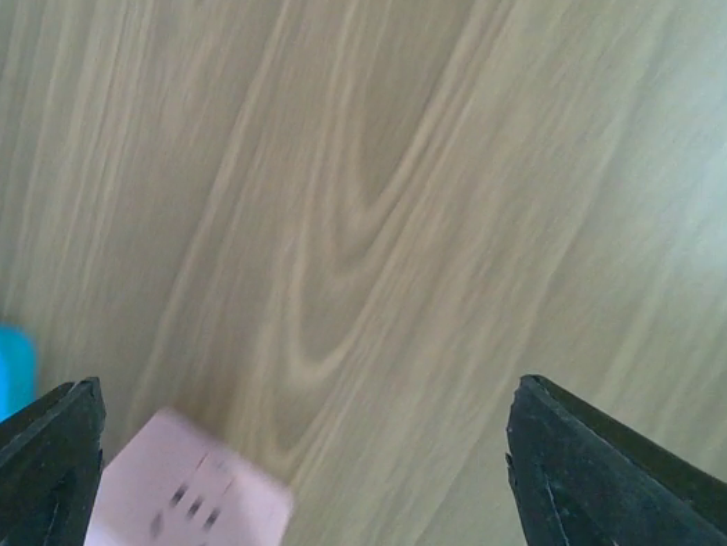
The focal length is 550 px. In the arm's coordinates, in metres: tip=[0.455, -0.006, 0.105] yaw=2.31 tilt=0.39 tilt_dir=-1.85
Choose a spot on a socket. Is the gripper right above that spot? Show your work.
Socket: pixel (177, 489)
Spot straight below the gripper: (359, 289)
Gap right in the image ≈ -0.054 m
Gap up in the image ≈ -0.059 m
Image right, in the arm's axes = (cos(yaw), sin(yaw)) = (cos(2.31), sin(2.31)) = (-0.674, 0.739)
Image up, in the arm's axes = (-sin(yaw), cos(yaw)) = (-0.739, -0.674)
Move = gap right × image right + gap up × image up = -0.054 × (-0.674, 0.739) + (-0.059) × (-0.739, -0.674) = (0.080, 0.000) m
Target = tip + move = (0.455, -0.006) + (0.080, 0.000) = (0.535, -0.006) m
Length of the move = √(0.080² + 0.000²) = 0.080 m
Lined up (within 0.02 m)? 0.080 ≥ 0.02, so no
